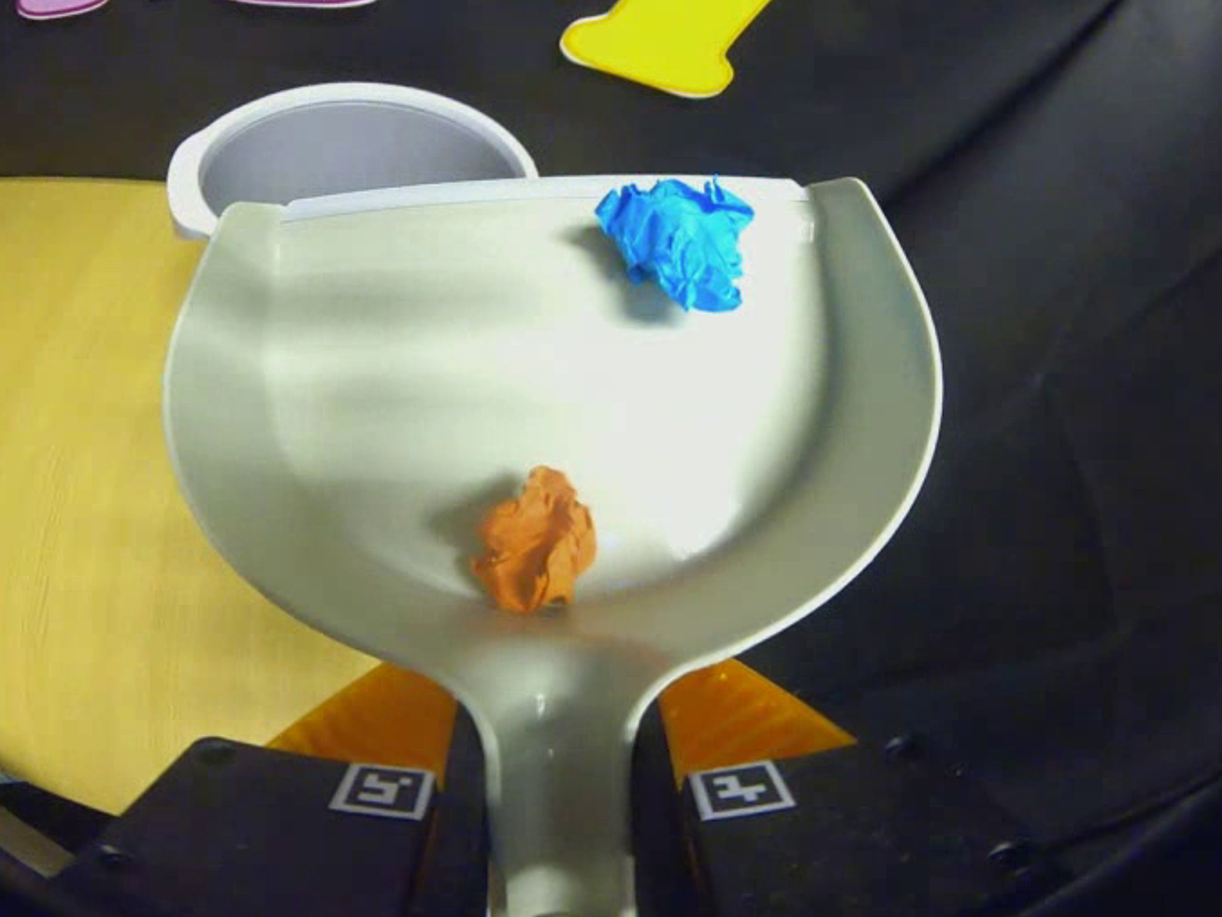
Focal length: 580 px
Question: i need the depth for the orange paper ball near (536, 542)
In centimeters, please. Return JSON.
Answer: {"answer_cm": 14.1}

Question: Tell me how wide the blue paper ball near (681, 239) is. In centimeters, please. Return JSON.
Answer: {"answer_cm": 3.8}

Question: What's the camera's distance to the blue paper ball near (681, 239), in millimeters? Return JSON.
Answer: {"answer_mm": 155}

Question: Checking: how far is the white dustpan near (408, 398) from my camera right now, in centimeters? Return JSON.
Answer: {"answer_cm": 16.5}

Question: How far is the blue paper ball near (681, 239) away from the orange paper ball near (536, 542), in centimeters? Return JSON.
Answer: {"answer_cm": 10.1}

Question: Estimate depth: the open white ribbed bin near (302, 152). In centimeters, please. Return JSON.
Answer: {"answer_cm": 38.7}

